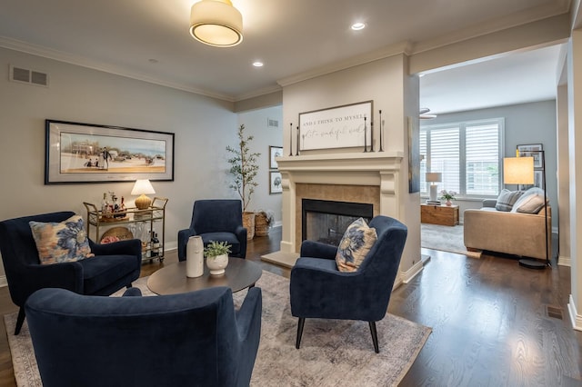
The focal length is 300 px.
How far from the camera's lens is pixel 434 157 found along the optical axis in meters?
7.77

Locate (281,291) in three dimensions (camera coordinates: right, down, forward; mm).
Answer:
(-102, 1044, 3191)

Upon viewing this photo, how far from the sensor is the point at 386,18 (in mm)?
2789

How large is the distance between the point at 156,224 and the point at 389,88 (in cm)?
385

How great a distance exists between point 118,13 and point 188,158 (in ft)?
8.23

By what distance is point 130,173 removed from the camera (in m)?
4.30

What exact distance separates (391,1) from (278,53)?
56.7 inches

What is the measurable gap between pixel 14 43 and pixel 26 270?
2.64 m

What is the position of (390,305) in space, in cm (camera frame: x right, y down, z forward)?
(96, 108, 287)

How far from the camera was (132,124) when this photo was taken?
4301mm

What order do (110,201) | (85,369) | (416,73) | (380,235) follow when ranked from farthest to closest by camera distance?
1. (110,201)
2. (416,73)
3. (380,235)
4. (85,369)

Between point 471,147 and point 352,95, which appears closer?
point 352,95

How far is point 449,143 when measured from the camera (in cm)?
749

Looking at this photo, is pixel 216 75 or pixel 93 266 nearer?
pixel 93 266

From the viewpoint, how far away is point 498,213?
438cm

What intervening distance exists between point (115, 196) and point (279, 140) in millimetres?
3740

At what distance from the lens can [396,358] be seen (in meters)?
2.04

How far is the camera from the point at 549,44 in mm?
2713

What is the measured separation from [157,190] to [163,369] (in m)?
4.07

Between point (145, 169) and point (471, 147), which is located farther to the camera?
point (471, 147)

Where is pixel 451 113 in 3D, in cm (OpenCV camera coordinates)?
(395, -198, 736)

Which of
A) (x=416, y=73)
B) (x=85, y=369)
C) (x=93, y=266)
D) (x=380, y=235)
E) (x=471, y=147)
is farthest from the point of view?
(x=471, y=147)

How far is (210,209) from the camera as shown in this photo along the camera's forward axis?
4.17 meters
